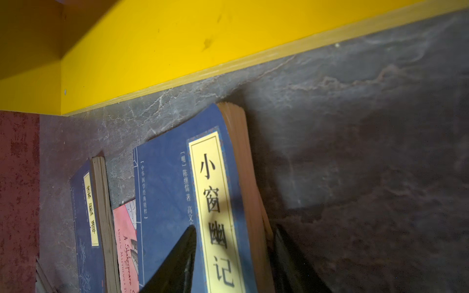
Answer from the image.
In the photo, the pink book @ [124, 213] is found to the left of the gripper.
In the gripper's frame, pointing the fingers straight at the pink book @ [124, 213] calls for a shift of 12.1 cm to the left and 6.6 cm down.
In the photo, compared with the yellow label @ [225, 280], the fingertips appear higher.
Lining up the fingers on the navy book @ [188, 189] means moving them 2.8 cm to the left and 1.1 cm up.
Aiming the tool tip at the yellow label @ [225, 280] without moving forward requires 0.2 cm to the left and 1.4 cm down.
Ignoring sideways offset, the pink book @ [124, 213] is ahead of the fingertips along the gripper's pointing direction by 7.5 cm.
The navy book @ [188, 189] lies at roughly 11.1 cm from the camera.
